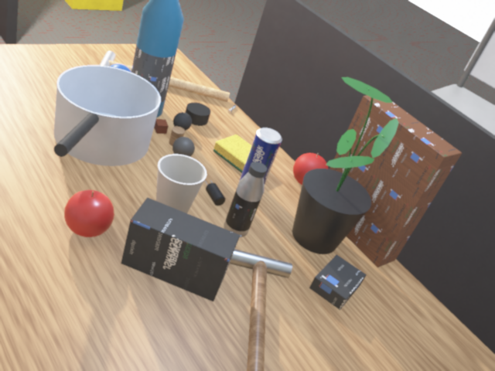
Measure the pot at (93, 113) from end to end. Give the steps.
Real size ≈ 18.7 cm
Endpoints: (56, 105), (153, 126)
Size in pixels = √((153 − 56)² + (126 − 105)²) = 99 px
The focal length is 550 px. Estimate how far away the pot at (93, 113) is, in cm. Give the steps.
Distance = focal length × real size / size in pixels = 550 × 18.7 / 99 = 103.9 cm
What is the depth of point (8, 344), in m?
0.723
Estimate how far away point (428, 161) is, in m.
0.945
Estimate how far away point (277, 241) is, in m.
1.049
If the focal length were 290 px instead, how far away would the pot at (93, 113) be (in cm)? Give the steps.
Distance = focal length × real size / size in pixels = 290 × 18.7 / 99 = 54.8 cm
